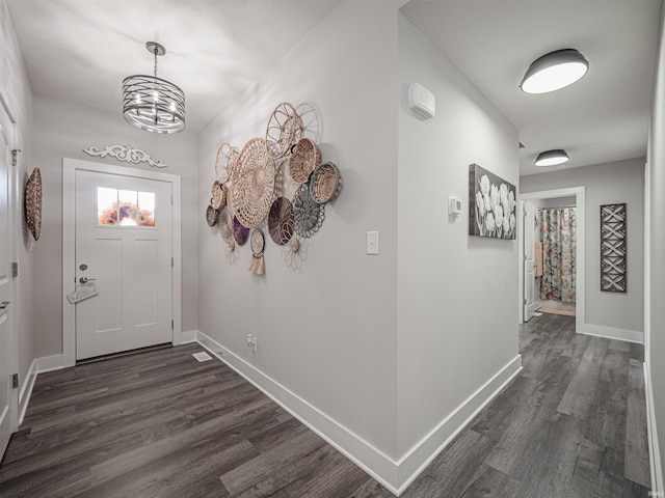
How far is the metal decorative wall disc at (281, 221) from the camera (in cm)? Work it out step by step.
Edges: (280, 196), (280, 245)
Real size ≈ 37.1 cm
Size in pixels = 245 - 196 = 49 px
Focal length ≈ 300 px
Depth = focal length * real size / size in pixels = 300 * 37.1 / 49 = 227.1 cm
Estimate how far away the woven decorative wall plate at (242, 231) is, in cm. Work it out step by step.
Edges: (237, 219), (237, 244)
Real size ≈ 23.4 cm
Size in pixels = 244 - 219 = 25 px
Depth = focal length * real size / size in pixels = 300 * 23.4 / 25 = 280.8 cm
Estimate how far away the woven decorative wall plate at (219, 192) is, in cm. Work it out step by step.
Edges: (219, 180), (217, 209)
Real size ≈ 30.0 cm
Size in pixels = sqrt((219 - 217)^2 + (209 - 180)^2) = 29 px
Depth = focal length * real size / size in pixels = 300 * 30.0 / 29 = 310.3 cm
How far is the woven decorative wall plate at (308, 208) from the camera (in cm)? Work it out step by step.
Edges: (305, 183), (310, 237)
Real size ≈ 36.5 cm
Size in pixels = sqrt((310 - 305)^2 + (237 - 183)^2) = 54 px
Depth = focal length * real size / size in pixels = 300 * 36.5 / 54 = 202.8 cm
